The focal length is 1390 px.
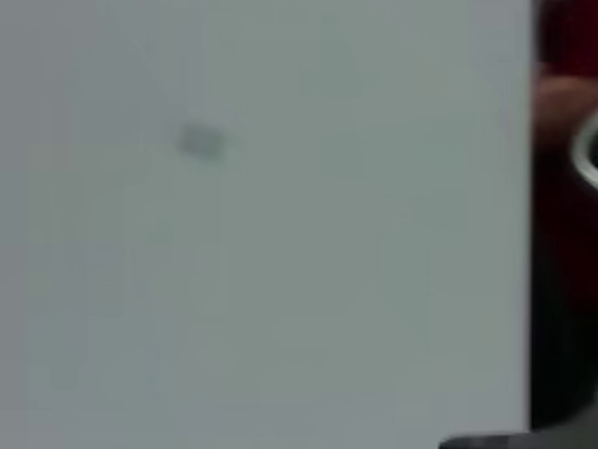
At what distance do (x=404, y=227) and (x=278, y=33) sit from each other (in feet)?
0.492

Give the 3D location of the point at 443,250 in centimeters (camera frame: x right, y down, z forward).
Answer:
(9.0, 1.7, 89.4)

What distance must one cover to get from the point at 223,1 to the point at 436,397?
0.290m

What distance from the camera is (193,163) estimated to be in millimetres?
918

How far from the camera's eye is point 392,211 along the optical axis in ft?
2.945

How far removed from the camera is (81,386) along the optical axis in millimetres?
934

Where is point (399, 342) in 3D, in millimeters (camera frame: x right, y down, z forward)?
(63, 75, 898)

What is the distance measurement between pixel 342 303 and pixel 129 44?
223 mm

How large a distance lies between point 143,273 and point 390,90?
202 millimetres

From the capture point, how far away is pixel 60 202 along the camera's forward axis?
0.935m

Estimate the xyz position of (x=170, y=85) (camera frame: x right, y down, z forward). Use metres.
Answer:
(-0.085, -0.092, 0.920)

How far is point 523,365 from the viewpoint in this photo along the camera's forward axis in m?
0.893

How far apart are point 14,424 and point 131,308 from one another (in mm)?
117

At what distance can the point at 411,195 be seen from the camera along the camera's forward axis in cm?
89.6

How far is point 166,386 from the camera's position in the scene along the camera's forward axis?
0.924m

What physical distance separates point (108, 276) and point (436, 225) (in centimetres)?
21.9

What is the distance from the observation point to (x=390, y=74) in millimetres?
896

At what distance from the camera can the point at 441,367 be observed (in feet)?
2.935
